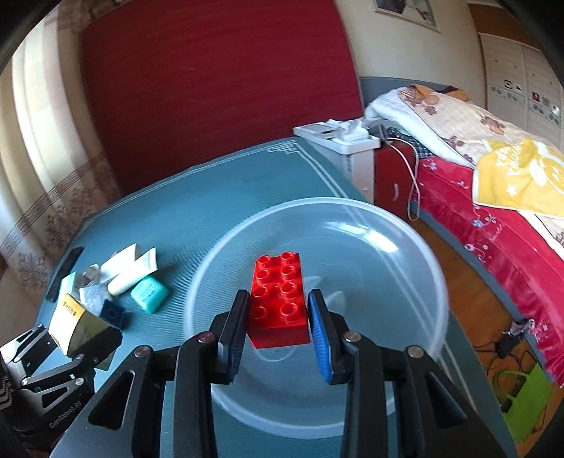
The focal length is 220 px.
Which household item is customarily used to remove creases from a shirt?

A clothes iron

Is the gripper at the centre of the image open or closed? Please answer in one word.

Closed

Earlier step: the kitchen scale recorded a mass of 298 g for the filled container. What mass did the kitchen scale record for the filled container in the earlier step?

The kitchen scale recorded a mass of 298 g.

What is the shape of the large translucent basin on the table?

Round and shallow

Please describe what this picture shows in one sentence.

A robotic gripper holds a small studded object above a large translucent basin on a table, with assorted small items to the left and a bed in the background to the right.

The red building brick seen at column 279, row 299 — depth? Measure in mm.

118

